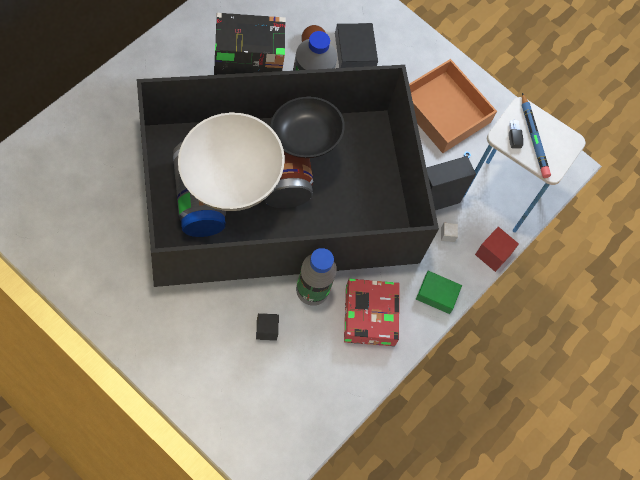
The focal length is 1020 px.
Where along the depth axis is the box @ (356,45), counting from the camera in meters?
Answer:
1.57 m.
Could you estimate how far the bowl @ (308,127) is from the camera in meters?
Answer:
1.44 m.
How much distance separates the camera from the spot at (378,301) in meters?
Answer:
1.40 m.
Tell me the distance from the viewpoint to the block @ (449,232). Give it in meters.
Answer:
1.47 m.
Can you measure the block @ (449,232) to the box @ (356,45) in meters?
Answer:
0.33 m.
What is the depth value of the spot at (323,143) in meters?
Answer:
1.43 m.
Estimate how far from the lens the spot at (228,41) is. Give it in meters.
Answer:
1.39 m.
